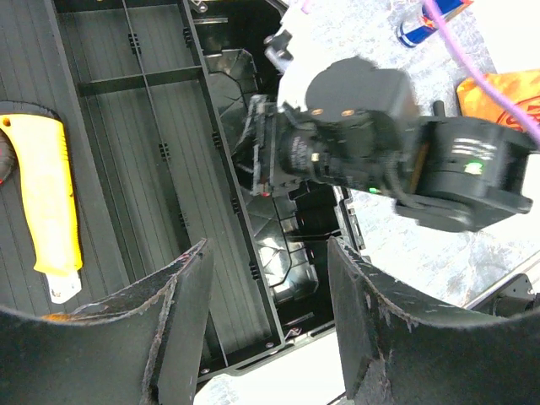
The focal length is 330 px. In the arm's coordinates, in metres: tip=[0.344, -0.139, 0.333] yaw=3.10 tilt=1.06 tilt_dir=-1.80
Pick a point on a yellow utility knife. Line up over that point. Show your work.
Yellow utility knife: pixel (32, 128)
Spot straight below the gripper: (211, 253)
Offset right in the image ≈ -0.136 m
Offset up in the image ≈ 0.083 m
Image right, in the arm's axes = (cos(yaw), sin(yaw)) = (cos(3.10), sin(3.10)) = (-0.999, 0.042)
Image up, in the arm's axes = (-sin(yaw), cos(yaw)) = (-0.042, -0.999)
Move = offset right × image right + offset up × image up = -0.136 × (-0.999, 0.042) + 0.083 × (-0.042, -0.999) = (0.132, -0.089) m
Goal = tip + move = (0.344, -0.139) + (0.132, -0.089) = (0.476, -0.228) m
Length of the move = √(0.132² + (-0.089)²) = 0.159 m
Already lined up (within 0.02 m)? 0.159 ≥ 0.02, so no
